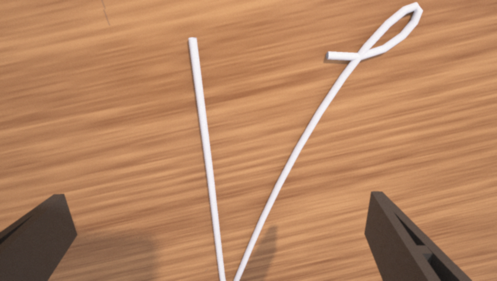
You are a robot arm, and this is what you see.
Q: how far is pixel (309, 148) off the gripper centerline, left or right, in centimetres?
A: right: 3.8 centimetres
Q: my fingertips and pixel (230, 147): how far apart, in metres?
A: 0.052 metres
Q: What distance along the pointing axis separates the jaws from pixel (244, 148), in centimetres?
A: 5.2 centimetres
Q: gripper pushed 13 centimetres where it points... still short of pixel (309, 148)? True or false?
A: false
